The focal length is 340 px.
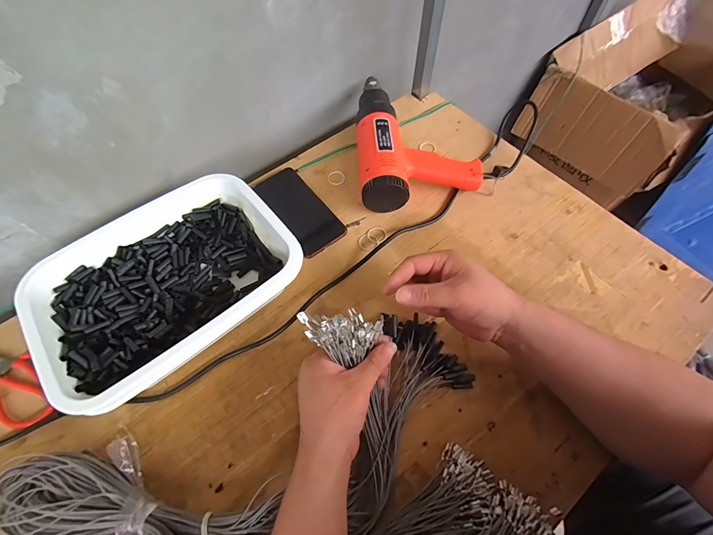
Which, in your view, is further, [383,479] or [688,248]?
[688,248]

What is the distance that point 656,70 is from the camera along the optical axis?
4.454 ft

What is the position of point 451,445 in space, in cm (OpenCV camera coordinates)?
(10.6, 19.8, 38.2)

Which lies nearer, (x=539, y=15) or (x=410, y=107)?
(x=410, y=107)

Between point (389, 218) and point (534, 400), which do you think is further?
point (389, 218)

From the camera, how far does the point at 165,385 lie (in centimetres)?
42.4

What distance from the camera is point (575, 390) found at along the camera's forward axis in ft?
1.198

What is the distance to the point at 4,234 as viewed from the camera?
452 millimetres

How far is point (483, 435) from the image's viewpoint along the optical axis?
1.288 ft

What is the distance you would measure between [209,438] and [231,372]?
0.249ft

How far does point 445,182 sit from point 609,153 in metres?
0.861

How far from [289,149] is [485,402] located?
0.554 m

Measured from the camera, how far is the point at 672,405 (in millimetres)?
327

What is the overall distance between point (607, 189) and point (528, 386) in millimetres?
1010

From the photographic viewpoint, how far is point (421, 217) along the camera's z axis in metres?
0.540

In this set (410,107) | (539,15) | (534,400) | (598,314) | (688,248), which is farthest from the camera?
(688,248)

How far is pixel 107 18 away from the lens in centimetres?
37.5

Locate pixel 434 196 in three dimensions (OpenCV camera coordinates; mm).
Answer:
(126, -115, 551)

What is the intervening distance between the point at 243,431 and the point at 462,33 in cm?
90.9

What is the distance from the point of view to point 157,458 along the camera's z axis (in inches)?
15.29

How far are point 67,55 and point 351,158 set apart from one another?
0.379 meters

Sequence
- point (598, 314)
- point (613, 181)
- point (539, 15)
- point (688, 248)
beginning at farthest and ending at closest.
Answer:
point (688, 248) > point (613, 181) > point (539, 15) > point (598, 314)

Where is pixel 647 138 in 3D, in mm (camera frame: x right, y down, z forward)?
(844, -375, 993)
